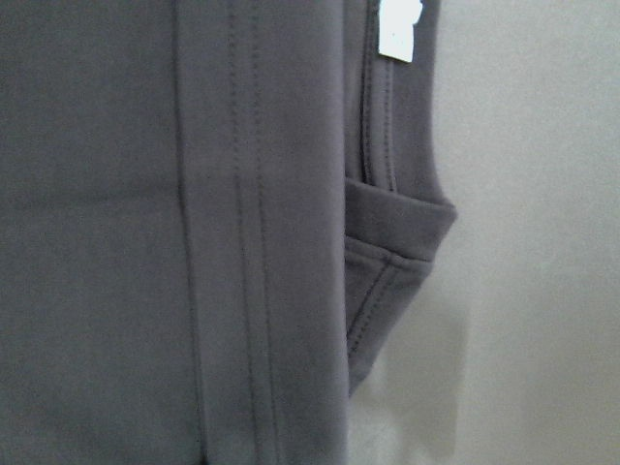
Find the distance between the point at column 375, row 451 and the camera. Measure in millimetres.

175 millimetres.

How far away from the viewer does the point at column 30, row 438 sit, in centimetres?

20.8 centimetres.

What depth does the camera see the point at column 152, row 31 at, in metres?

0.193 metres.

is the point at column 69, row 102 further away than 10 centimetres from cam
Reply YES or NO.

YES.

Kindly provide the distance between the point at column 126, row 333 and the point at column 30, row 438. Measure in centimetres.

6.8 centimetres.

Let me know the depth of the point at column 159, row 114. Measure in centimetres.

19.7 centimetres.

